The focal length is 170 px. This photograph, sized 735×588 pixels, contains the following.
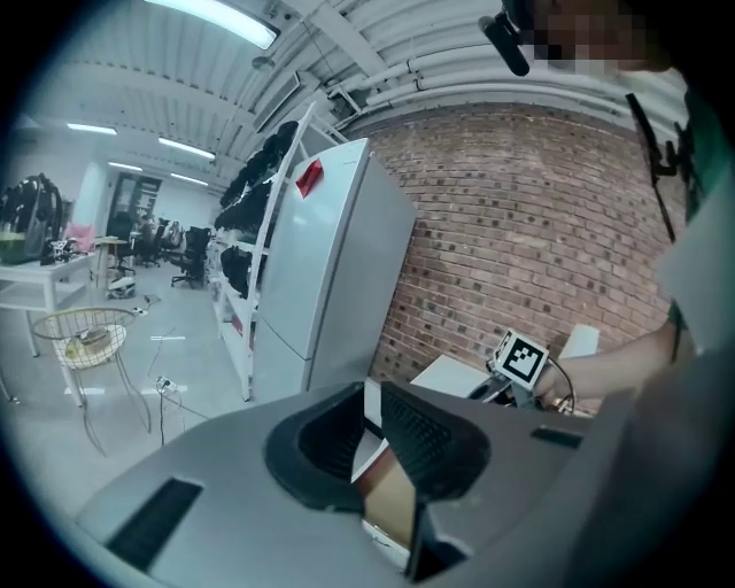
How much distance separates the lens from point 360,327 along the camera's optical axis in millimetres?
845

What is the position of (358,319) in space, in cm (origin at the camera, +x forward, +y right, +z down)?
(81.4, -5.7, 12.1)

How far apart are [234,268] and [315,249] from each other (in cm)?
59.3

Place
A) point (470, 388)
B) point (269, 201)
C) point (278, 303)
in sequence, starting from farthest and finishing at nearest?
point (269, 201) > point (278, 303) > point (470, 388)

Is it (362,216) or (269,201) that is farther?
(269,201)

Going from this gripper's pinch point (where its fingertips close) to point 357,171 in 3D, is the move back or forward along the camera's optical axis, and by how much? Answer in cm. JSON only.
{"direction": "forward", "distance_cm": 41.6}

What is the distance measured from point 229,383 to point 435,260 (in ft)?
5.51

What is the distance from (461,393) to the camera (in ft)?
1.83

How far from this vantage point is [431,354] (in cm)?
93.3

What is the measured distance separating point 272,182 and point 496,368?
3.949 feet

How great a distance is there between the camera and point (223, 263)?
1091mm

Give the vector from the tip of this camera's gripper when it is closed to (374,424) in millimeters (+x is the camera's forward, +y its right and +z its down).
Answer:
(916, 20, 840)

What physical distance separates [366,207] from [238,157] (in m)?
4.54

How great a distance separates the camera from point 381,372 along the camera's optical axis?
3.630ft

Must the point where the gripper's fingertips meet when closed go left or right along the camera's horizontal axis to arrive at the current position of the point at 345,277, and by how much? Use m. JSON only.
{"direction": "left", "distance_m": 0.107}

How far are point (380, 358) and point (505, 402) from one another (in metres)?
0.96

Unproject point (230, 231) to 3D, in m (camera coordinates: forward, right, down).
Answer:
(1.450, -1.456, -0.654)

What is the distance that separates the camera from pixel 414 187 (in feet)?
3.44

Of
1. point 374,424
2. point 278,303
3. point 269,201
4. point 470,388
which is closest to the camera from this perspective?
point 470,388

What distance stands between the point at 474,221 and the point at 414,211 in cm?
34.5

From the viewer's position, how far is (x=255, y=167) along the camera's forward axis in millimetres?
1035

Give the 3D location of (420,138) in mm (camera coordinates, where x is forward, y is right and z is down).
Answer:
(1026, 379, -1187)

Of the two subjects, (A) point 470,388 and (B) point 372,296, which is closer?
(A) point 470,388

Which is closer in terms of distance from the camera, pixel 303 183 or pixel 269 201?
pixel 303 183

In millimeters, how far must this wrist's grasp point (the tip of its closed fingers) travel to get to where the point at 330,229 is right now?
552

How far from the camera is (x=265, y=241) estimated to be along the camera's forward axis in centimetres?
90.1

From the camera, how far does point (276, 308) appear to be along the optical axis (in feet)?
2.44
